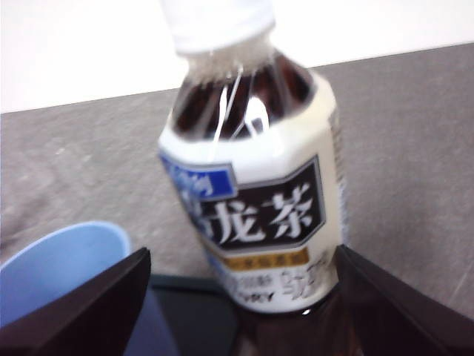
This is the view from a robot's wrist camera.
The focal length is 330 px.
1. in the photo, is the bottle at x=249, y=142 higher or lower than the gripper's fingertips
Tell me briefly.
In the photo, the bottle at x=249, y=142 appears higher than the gripper's fingertips.
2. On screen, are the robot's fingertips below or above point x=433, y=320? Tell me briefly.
In the frame, the robot's fingertips are above point x=433, y=320.
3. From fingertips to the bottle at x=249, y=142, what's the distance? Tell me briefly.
Distance from the claw tips to the bottle at x=249, y=142 is estimated at 5.1 cm.
